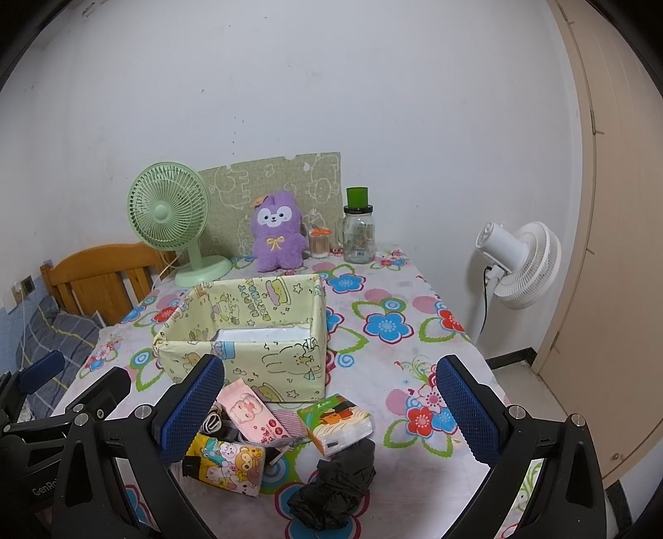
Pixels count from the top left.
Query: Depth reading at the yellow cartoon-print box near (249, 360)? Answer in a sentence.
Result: It's 24.2 cm away.
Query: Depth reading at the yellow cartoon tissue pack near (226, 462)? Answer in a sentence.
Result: It's 16.8 cm away.
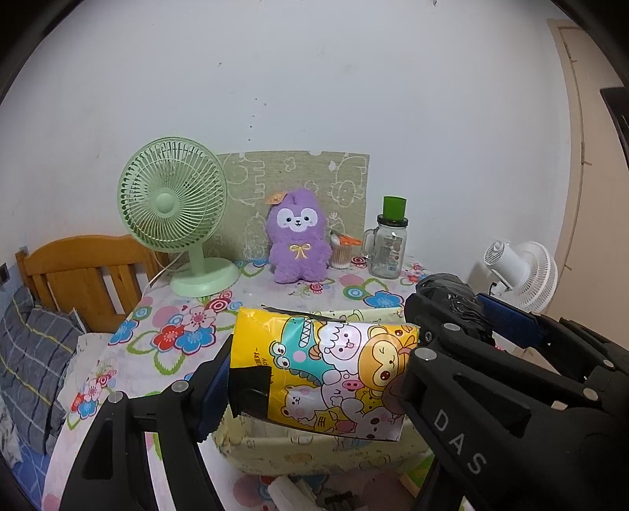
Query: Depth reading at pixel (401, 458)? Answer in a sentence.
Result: It's 18.0 cm away.
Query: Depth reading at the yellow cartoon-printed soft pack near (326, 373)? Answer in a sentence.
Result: It's 8.2 cm away.
